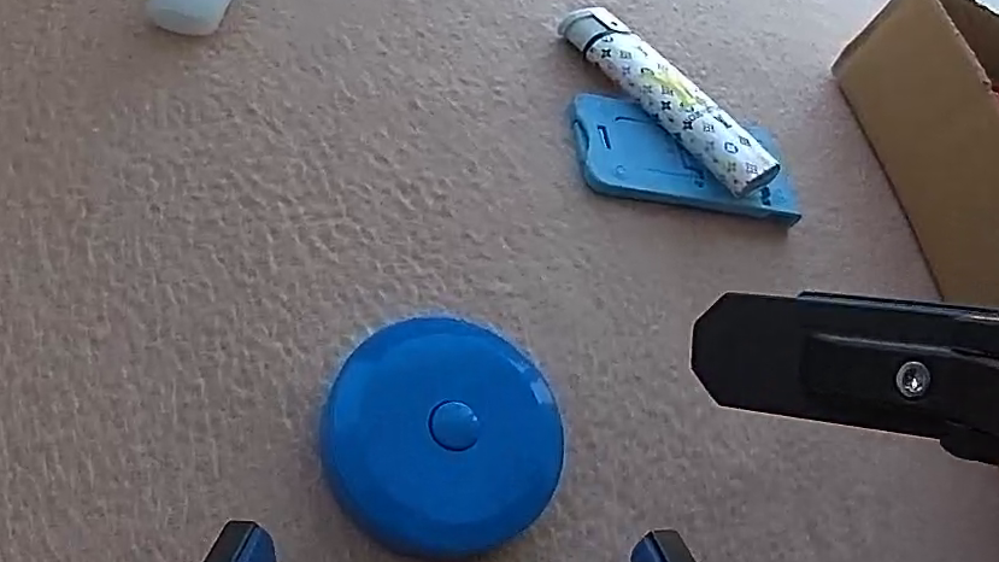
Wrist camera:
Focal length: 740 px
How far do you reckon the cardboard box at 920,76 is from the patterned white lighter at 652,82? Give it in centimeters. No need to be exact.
13 centimeters.
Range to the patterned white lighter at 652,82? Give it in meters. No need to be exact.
0.21 meters.
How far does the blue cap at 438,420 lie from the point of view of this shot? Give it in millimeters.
145 millimeters.
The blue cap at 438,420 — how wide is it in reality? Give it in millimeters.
49 millimeters.
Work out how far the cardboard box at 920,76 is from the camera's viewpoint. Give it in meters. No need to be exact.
0.24 meters.
